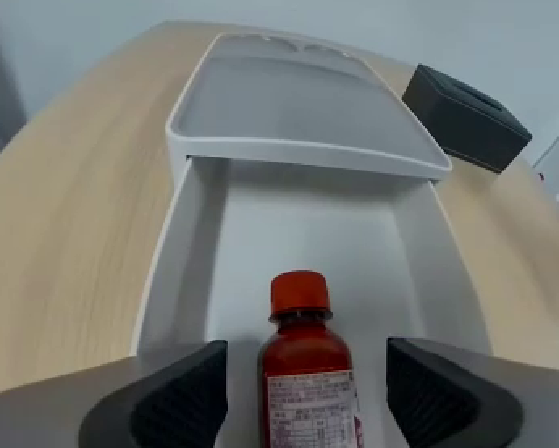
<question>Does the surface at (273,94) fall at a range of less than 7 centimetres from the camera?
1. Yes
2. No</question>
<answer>2</answer>
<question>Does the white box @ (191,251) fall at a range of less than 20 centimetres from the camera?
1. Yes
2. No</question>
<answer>1</answer>
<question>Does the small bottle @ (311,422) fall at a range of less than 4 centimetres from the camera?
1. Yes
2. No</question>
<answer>2</answer>
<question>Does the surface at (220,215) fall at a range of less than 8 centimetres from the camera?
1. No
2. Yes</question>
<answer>1</answer>
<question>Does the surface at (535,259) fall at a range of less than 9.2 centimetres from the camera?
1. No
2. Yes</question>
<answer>1</answer>
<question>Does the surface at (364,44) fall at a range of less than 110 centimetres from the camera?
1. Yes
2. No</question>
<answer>1</answer>
